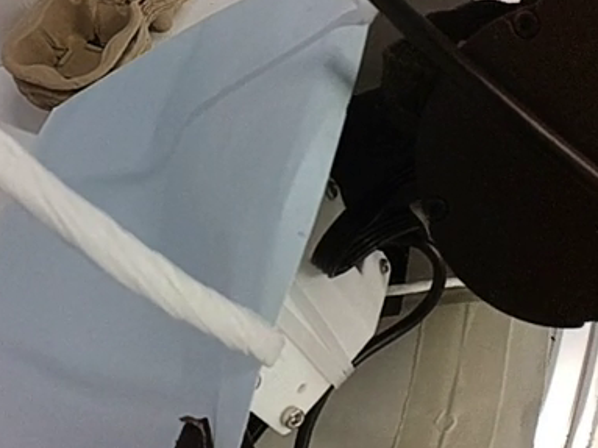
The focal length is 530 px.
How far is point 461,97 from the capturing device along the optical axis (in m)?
0.086

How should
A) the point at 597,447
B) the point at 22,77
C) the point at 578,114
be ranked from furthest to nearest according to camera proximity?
1. the point at 22,77
2. the point at 597,447
3. the point at 578,114

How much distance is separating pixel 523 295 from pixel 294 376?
8.3 cm

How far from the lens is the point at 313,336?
0.156m

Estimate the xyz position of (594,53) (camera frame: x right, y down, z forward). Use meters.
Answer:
(0.048, -0.025, 0.073)

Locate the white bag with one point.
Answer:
(141,272)

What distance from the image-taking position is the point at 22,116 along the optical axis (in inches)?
16.79

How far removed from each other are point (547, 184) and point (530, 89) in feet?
0.052

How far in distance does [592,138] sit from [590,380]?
30.4 centimetres

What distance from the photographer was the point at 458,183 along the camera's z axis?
0.091 m

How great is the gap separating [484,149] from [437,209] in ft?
0.048

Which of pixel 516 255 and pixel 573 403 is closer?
pixel 516 255

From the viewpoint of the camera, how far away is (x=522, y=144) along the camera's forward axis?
83mm

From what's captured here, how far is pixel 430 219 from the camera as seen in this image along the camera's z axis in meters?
0.097

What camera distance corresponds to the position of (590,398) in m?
0.309

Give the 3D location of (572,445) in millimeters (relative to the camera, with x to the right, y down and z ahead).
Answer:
(180, 145, 298)

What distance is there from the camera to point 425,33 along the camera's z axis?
8.6 centimetres

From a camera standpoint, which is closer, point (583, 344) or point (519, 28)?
point (519, 28)
